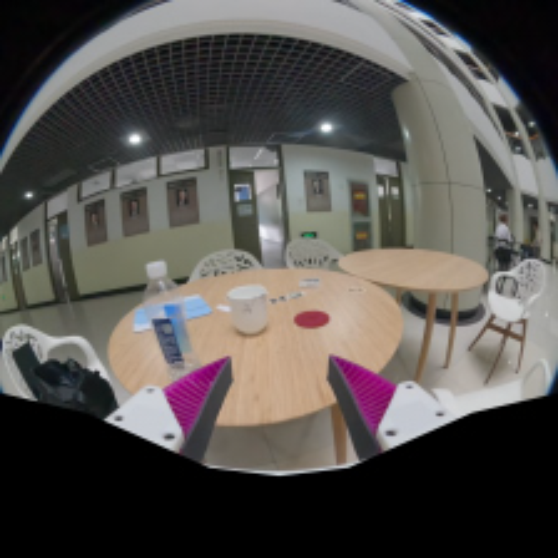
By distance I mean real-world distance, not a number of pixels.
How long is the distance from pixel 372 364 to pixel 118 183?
4593 millimetres

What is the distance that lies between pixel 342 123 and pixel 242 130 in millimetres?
1605

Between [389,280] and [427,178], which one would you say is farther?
[427,178]

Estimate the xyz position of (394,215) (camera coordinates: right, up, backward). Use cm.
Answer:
(312.8, 170.1, -514.7)

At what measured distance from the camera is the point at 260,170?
398.0 centimetres

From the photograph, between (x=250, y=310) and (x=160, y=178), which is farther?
(x=160, y=178)

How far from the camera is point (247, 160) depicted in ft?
12.573

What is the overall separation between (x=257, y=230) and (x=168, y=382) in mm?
4065

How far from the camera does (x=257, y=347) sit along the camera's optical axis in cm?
44.4

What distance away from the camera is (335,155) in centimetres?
420.4

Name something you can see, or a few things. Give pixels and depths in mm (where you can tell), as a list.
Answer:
- round wooden table [280, 357]: 404 mm
- red coaster-like disc [312, 317]: 557 mm
- plastic bottle [158, 277]: 297 mm
- blue label [170, 332]: 300 mm
- white cup [250, 310]: 464 mm
- dark bag [56, 377]

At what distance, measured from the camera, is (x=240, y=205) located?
156.66 inches

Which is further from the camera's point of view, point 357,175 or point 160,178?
point 357,175

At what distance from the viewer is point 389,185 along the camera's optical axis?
191.31 inches

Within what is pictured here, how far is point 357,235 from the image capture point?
4941 mm

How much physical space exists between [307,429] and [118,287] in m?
4.233

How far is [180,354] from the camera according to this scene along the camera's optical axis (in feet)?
1.030

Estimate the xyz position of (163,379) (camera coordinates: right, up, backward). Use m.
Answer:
(-0.217, -0.190, -0.332)
